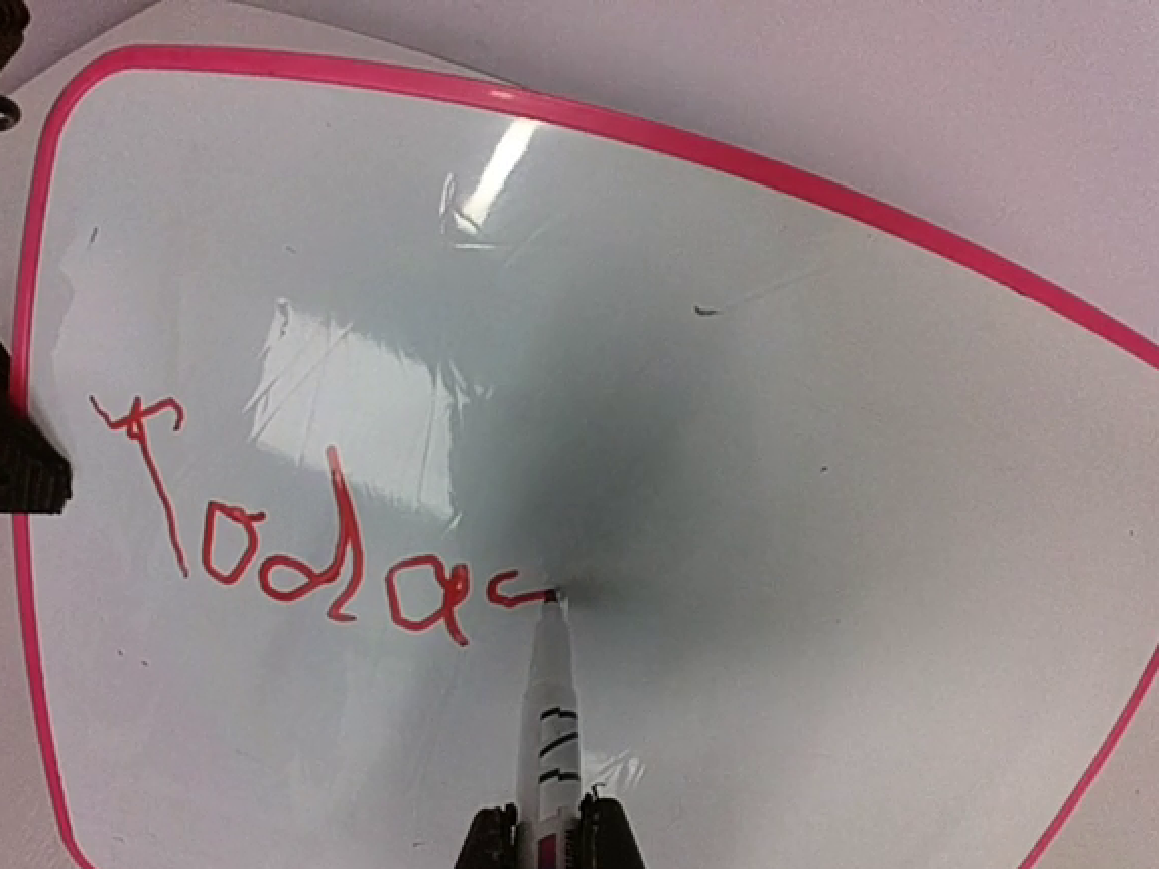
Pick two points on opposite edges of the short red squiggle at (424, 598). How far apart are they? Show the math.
True size: about 1.9 cm
Edge pixels: (388, 596), (462, 601)
Size in the image = sqrt((462 - 388)^2 + (601 - 596)^2) = 74 px
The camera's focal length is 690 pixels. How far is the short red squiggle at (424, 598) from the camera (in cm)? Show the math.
Depth = focal length * true size / size in the image = 690 * 1.9 / 74 = 17.7 cm
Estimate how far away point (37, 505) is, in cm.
15.8
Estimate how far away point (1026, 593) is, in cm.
16.4
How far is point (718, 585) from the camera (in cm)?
16.4
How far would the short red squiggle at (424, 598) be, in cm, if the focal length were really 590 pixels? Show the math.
Depth = focal length * true size / size in the image = 590 * 1.9 / 74 = 15.1 cm
